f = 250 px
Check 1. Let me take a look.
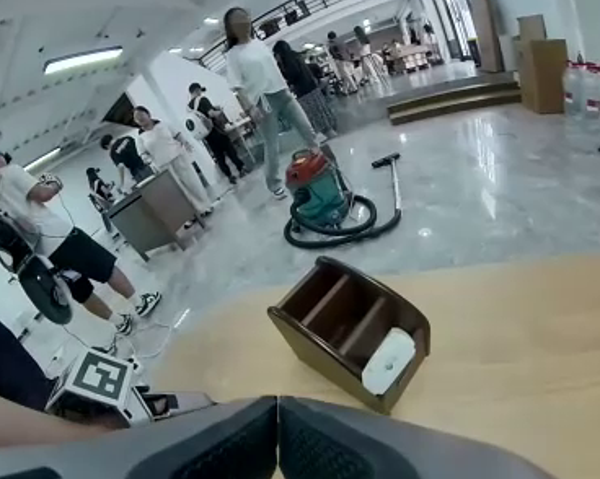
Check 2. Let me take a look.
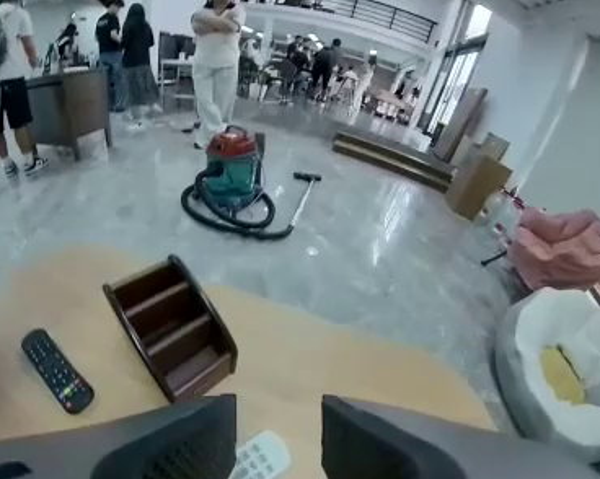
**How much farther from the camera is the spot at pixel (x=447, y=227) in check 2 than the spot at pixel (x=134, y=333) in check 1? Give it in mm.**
732mm

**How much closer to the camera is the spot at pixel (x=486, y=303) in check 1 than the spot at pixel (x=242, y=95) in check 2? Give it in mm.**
3473mm

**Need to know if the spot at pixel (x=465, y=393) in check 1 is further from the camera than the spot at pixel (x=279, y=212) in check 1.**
No

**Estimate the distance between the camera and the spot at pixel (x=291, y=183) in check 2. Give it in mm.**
2020mm

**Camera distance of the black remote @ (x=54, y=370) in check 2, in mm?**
209mm

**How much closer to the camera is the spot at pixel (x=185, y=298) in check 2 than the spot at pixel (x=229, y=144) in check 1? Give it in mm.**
3419mm

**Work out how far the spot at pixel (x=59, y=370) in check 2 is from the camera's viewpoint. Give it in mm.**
211mm

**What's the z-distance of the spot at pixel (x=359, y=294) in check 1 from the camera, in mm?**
293mm

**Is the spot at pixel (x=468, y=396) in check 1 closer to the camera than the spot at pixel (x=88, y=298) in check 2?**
Yes

